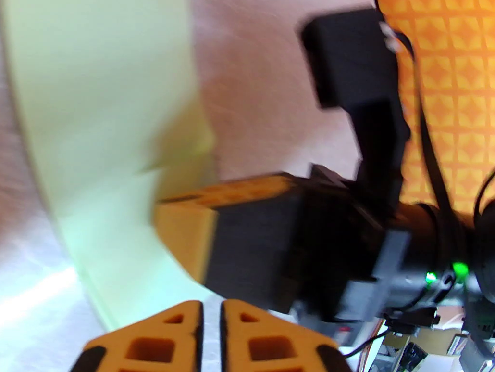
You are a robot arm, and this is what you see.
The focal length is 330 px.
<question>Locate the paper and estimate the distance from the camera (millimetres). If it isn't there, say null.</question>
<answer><98, 105>, 136 millimetres</answer>
